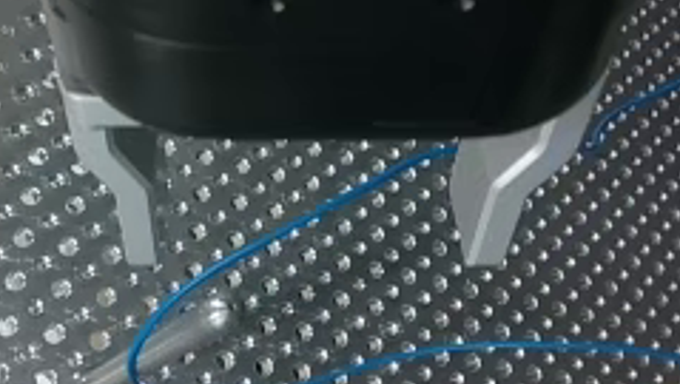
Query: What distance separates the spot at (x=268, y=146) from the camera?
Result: ~17.7 in
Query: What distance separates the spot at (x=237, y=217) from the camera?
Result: ~16.7 in
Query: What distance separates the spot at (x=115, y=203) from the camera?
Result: ~15.6 in
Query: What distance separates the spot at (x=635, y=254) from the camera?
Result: ~21.9 in
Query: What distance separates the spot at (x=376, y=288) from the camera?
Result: ~17.8 in
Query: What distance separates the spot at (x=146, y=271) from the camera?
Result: ~15.4 in
